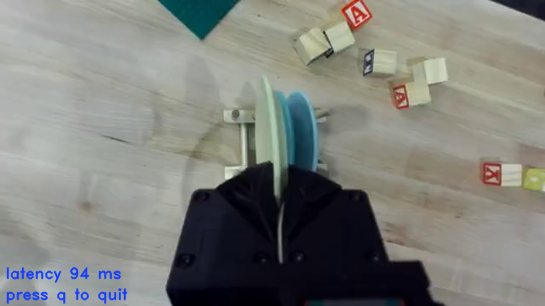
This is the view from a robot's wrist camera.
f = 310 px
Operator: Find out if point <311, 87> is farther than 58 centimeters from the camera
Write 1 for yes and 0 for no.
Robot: 0
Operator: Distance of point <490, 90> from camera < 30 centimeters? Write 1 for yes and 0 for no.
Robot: 0
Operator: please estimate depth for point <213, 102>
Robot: 38.2 centimeters.
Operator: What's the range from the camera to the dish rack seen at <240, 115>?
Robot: 37.8 centimeters.
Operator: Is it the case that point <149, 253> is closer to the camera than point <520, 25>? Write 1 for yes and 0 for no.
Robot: 1
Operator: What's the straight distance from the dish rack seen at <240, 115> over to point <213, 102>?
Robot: 3.7 centimeters.
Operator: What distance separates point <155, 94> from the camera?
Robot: 37.1 centimeters.
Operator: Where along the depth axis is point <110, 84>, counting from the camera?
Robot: 36.4 centimeters.
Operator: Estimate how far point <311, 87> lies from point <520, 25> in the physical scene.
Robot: 31.9 centimeters.
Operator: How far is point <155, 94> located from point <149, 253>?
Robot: 19.0 centimeters.
